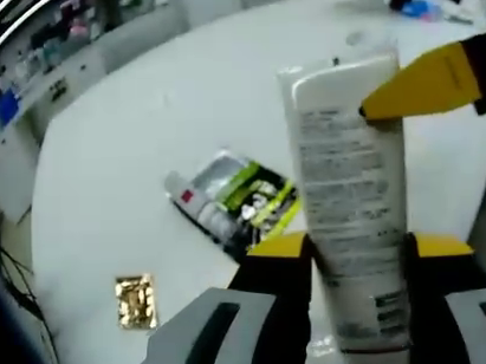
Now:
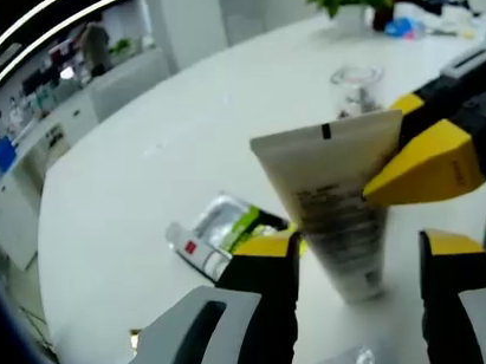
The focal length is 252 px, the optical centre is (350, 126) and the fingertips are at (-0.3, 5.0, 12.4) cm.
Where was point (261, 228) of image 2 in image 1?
[259, 184]
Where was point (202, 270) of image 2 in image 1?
[196, 219]
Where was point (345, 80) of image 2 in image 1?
[360, 43]
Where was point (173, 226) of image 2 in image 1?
[171, 175]
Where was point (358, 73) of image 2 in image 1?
[372, 41]
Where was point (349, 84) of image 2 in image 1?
[363, 46]
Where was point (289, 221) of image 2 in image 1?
[286, 179]
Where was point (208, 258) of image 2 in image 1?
[203, 208]
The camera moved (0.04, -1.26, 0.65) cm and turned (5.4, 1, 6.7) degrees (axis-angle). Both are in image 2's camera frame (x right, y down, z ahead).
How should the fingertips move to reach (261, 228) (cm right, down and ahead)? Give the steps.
In image 1: (259, 184)
Lens distortion: too large to triangulate
Estimated depth ≈ 26.1 cm
Right of the camera ≈ -10.2 cm
Down from the camera ≈ 11.8 cm
From the fingertips = (right, down, depth) - fingertips = (-10.2, 11.8, 26.1) - (-0.3, 5.0, 12.4) = (-9.9, 6.8, 13.7) cm
Between the fingers? no
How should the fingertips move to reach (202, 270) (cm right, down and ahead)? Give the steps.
In image 1: (196, 219)
Lens distortion: too large to triangulate
Estimated depth ≈ 19.2 cm
Right of the camera ≈ -15.0 cm
Down from the camera ≈ 14.6 cm
From the fingertips = (right, down, depth) - fingertips = (-15.0, 14.6, 19.2) - (-0.3, 5.0, 12.4) = (-14.7, 9.6, 6.8) cm
Between the fingers? no
